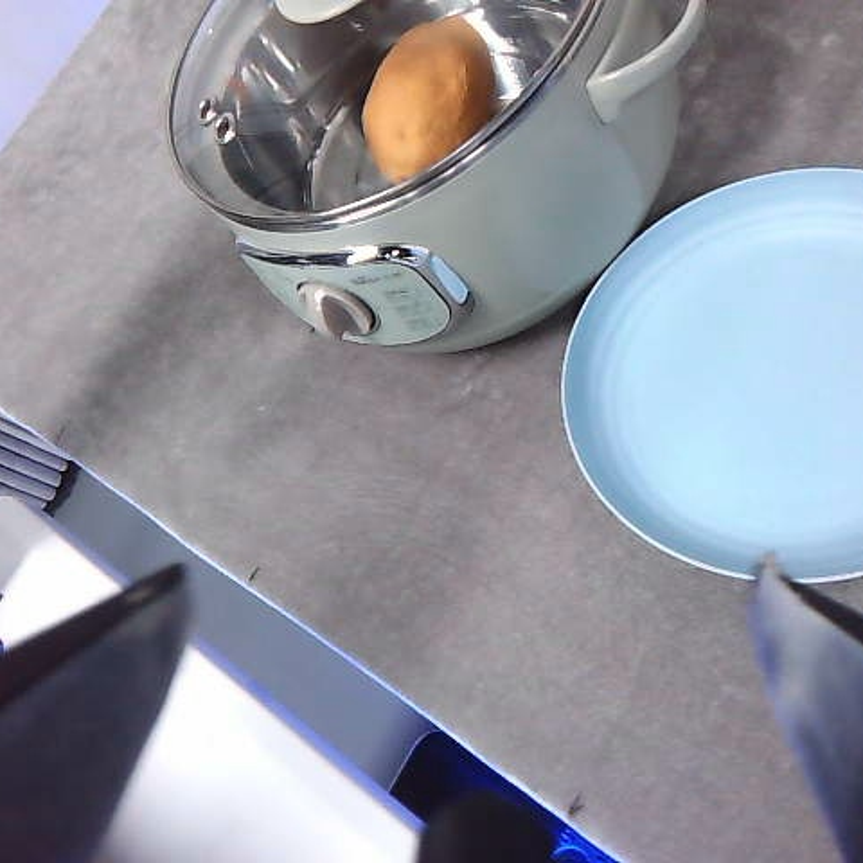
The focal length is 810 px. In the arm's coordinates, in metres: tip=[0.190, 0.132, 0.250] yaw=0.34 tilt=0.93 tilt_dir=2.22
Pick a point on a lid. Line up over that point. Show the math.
Lid: pixel (268, 94)
Spot straight below the gripper: (692, 758)
Offset right in the image ≈ -0.180 m
Offset up in the image ≈ 0.347 m
Image right, in the arm's axes = (cos(yaw), sin(yaw)) = (cos(0.34), sin(0.34)) = (0.943, 0.333)
Image up, in the arm's axes = (-sin(yaw), cos(yaw)) = (-0.333, 0.943)
Move = offset right × image right + offset up × image up = -0.180 × (0.943, 0.333) + 0.347 × (-0.333, 0.943) = (-0.285, 0.267) m
Target = tip + move = (0.190, 0.132) + (-0.285, 0.267) = (-0.095, 0.399) m
Length of the move = √((-0.285)² + 0.267²) = 0.391 m
Lined up before the move (within 0.02 m)? 0.391 ≥ 0.02, so no
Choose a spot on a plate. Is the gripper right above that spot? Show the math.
Plate: pixel (800, 364)
Spot straight below the gripper: (692, 758)
Offset right in the image ≈ 0.071 m
Offset up in the image ≈ 0.164 m
Image right, in the arm's axes = (cos(yaw), sin(yaw)) = (cos(0.34), sin(0.34)) = (0.943, 0.333)
Image up, in the arm's axes = (-sin(yaw), cos(yaw)) = (-0.333, 0.943)
Move = offset right × image right + offset up × image up = 0.071 × (0.943, 0.333) + 0.164 × (-0.333, 0.943) = (0.012, 0.178) m
Target = tip + move = (0.190, 0.132) + (0.012, 0.178) = (0.202, 0.310) m
Length of the move = √(0.012² + 0.178²) = 0.178 m
Lined up (within 0.02 m)? 0.178 ≥ 0.02, so no
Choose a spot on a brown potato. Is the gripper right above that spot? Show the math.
Brown potato: pixel (432, 88)
Spot straight below the gripper: (692, 758)
Offset right in the image ≈ -0.076 m
Offset up in the image ≈ 0.302 m
Image right, in the arm's axes = (cos(yaw), sin(yaw)) = (cos(0.34), sin(0.34)) = (0.943, 0.333)
Image up, in the arm's axes = (-sin(yaw), cos(yaw)) = (-0.333, 0.943)
Move = offset right × image right + offset up × image up = -0.076 × (0.943, 0.333) + 0.302 × (-0.333, 0.943) = (-0.172, 0.259) m
Target = tip + move = (0.190, 0.132) + (-0.172, 0.259) = (0.018, 0.391) m
Length of the move = √((-0.172)² + 0.259²) = 0.311 m
Lined up (within 0.02 m)? 0.311 ≥ 0.02, so no
